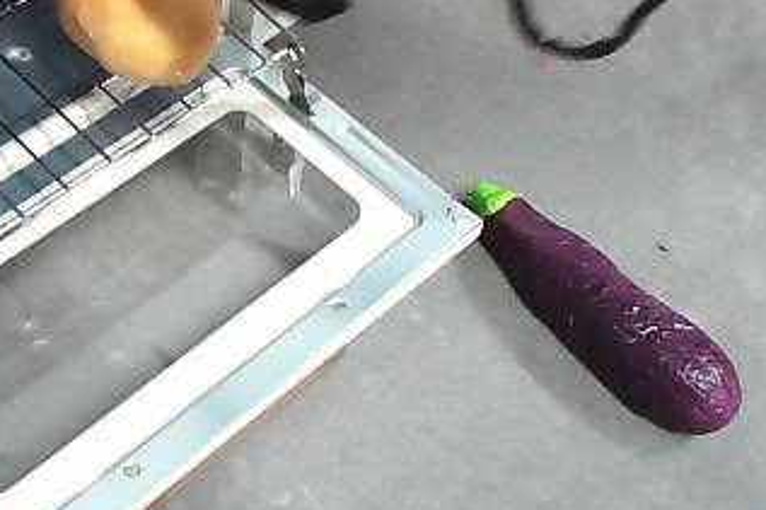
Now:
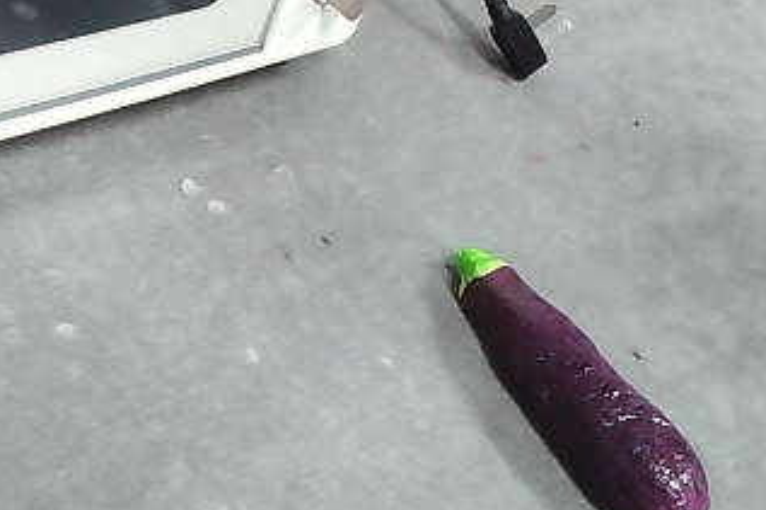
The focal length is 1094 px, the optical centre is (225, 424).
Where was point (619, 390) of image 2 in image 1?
[639, 304]
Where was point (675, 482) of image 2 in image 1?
[703, 383]
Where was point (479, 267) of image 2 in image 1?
[491, 202]
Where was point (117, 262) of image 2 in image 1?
[152, 281]
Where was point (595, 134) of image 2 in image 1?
[595, 18]
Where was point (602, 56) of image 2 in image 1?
out of view
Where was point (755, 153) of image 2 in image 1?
out of view
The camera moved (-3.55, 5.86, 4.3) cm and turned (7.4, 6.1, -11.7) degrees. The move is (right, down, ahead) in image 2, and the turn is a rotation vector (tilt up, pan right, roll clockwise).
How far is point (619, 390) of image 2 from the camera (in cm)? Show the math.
In image 1: (639, 304)
Lens distortion: small
Corrected for the turn = (639, 304) rotated by (-7.4, -6.1, 11.7) degrees = (512, 518)
Parallax in y = 518 - 390 = 128 px
Pixels from centre = 518 - 424 = 94 px
Depth = (focal length * move down - pixels from centre * move ahead) / parallax = (1094 * 5.86 - 94 * 4.3) / 128 = (6410.84 - 404.2) / 128 = 6006.64 / 128 = 46.9 cm
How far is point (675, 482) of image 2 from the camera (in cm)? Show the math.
In image 1: (703, 383)
Lens distortion: small
Corrected for the turn = (703, 383) rotated by (-7.4, -6.1, 11.7) degrees = (558, 606)
Parallax in y = 606 - 482 = 124 px
Pixels from centre = 606 - 424 = 182 px
Depth = (focal length * move down - pixels from centre * move ahead) / parallax = (1094 * 5.86 - 182 * 4.3) / 124 = (6410.84 - 782.6) / 124 = 5628.24 / 124 = 45.4 cm
